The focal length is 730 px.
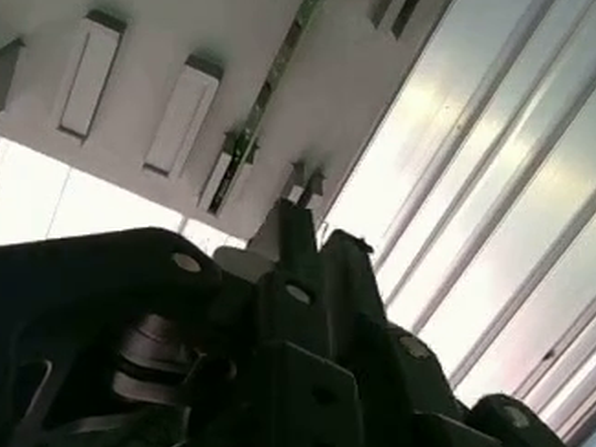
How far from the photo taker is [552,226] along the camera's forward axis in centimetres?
37.6

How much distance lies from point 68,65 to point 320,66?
0.11m

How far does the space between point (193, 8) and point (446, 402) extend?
24.9 cm

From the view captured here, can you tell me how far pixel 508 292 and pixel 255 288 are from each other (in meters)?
0.30

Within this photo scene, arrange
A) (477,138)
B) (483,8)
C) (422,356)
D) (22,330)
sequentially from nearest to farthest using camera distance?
(22,330)
(422,356)
(483,8)
(477,138)

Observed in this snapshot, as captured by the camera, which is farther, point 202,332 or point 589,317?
point 589,317

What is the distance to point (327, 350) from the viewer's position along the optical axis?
112 millimetres

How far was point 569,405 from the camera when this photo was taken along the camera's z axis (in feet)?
1.40

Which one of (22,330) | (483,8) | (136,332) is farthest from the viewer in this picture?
(483,8)

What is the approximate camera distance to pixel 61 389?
4.00 inches

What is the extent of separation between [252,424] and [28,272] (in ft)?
0.12

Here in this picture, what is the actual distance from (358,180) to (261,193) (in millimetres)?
49

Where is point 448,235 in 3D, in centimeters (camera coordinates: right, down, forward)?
(7.7, 0.7, 37.9)

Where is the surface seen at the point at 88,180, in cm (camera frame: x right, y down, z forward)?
(-10.6, -2.1, 36.7)

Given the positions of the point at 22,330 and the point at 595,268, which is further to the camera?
the point at 595,268

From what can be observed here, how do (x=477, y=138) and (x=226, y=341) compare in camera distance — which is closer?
(x=226, y=341)

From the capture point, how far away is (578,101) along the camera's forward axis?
0.35 meters

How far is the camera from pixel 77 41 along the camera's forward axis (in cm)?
31.8

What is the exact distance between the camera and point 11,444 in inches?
2.82

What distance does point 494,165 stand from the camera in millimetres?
362

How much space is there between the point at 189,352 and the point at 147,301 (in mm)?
13

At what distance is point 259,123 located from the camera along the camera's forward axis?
345 millimetres

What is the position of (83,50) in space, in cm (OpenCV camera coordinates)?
(-9.4, -7.5, 32.1)
